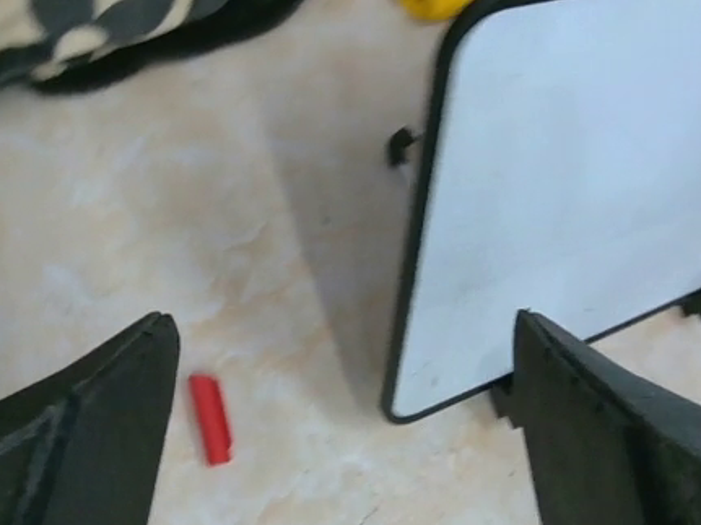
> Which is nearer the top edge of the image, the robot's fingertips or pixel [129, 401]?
The robot's fingertips
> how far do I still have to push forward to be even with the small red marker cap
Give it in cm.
7.5 cm
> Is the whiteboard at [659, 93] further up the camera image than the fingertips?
Yes
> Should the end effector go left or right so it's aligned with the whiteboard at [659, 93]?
Right
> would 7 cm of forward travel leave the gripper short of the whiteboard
Yes
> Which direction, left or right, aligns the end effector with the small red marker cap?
Left
